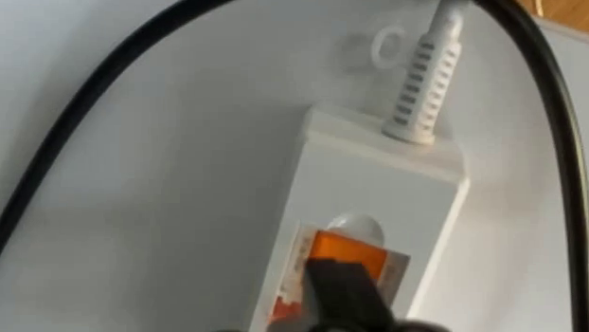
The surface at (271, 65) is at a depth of 8.9 inches.
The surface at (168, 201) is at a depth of 9.7 inches.
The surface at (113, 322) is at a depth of 10.5 inches.
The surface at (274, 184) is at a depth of 9.4 inches.
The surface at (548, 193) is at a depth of 9.0 inches.
